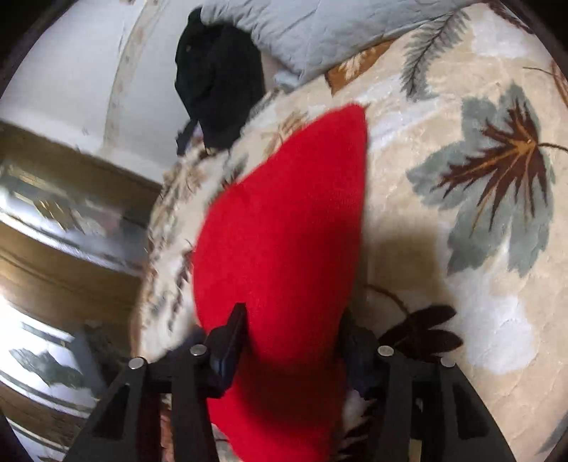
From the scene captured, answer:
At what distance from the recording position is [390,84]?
0.547ft

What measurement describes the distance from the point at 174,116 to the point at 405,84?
1.021 meters

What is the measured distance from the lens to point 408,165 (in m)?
0.138

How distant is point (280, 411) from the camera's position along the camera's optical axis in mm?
103

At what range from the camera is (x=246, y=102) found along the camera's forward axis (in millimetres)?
404

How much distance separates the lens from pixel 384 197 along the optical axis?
0.479ft

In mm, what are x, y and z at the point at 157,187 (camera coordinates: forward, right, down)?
(1139, -807, -386)

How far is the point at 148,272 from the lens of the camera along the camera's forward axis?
62.3 centimetres

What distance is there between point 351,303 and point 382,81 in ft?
0.779

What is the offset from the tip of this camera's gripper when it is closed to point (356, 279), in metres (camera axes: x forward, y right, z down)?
(0.014, 0.046, -0.016)

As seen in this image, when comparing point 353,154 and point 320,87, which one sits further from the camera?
point 320,87

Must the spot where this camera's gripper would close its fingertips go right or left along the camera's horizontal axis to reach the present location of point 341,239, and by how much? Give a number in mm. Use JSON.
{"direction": "right", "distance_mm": 32}

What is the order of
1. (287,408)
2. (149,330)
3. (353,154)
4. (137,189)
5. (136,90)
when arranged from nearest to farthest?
1. (287,408)
2. (353,154)
3. (149,330)
4. (136,90)
5. (137,189)

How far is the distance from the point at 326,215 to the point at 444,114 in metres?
0.140

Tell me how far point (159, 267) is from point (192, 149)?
1.134 ft

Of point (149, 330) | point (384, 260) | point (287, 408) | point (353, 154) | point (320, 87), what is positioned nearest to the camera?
point (287, 408)

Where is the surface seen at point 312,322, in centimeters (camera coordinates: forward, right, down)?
(10.8, 1.3, 3.8)

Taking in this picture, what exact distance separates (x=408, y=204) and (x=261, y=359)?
13.4cm

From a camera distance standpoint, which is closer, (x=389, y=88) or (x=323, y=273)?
(x=323, y=273)

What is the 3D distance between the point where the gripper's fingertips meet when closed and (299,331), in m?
0.023

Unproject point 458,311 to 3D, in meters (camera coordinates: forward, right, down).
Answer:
(0.088, 0.093, 0.033)

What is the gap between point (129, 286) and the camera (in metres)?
0.970

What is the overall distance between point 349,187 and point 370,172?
0.105ft

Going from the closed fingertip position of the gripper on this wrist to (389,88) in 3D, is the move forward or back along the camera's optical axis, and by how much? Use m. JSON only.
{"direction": "forward", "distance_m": 0.037}

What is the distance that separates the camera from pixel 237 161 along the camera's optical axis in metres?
0.370

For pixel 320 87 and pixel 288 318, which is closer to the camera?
pixel 288 318

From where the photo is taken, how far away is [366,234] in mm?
148
